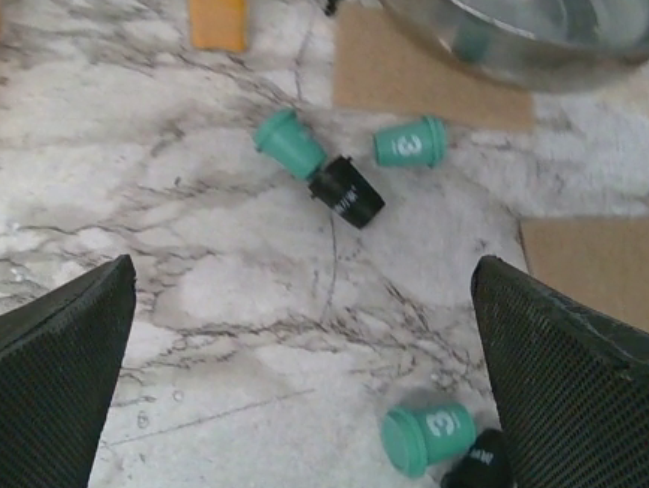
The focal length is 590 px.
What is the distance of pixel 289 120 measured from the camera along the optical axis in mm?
371

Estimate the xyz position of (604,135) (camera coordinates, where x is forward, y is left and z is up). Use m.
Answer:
(0.438, -0.210, 0.081)

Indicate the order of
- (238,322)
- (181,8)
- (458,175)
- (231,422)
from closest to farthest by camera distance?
(231,422) < (238,322) < (458,175) < (181,8)

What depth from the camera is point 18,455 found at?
0.09 metres

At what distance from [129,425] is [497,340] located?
0.811ft

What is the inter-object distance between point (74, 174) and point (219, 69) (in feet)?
0.42

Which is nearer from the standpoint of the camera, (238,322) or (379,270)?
(238,322)

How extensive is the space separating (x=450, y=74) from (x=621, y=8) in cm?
16.4

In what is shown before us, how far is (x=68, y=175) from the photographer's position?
0.37 meters

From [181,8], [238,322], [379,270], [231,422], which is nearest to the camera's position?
[231,422]

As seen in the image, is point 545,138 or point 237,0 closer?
point 237,0

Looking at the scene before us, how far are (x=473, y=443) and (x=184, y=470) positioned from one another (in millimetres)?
153

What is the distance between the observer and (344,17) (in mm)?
447

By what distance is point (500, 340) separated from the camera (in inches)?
5.14

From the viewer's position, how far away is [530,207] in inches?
15.94

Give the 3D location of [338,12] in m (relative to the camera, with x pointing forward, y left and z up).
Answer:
(0.449, -0.011, 0.181)

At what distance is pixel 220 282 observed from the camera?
0.36 metres

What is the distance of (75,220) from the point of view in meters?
0.36

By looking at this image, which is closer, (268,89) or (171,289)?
(171,289)

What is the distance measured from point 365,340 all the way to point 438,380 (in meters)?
0.05

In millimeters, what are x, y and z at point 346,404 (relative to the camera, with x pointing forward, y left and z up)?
(338, -12, -90)

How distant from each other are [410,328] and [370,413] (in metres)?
0.06

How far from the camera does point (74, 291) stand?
11.5 centimetres
